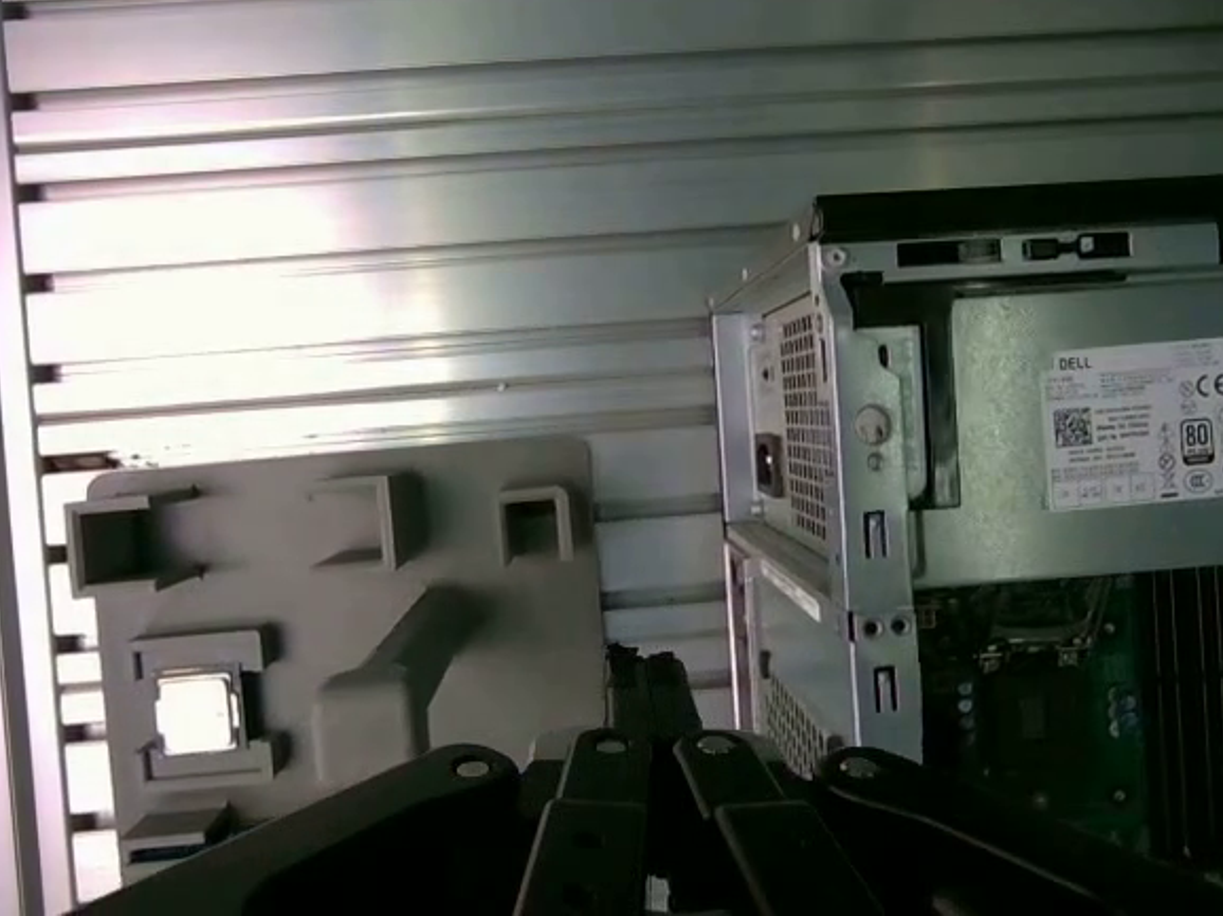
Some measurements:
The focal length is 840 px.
Input: Say someone nudges the cpu straight away from the middle of the picture. Would it slide left or right?
(A) right (B) left
Output: B
Input: Right or left: which direction should I push the cpu to close its gap with the photo's centre line?
(A) right (B) left
Output: A
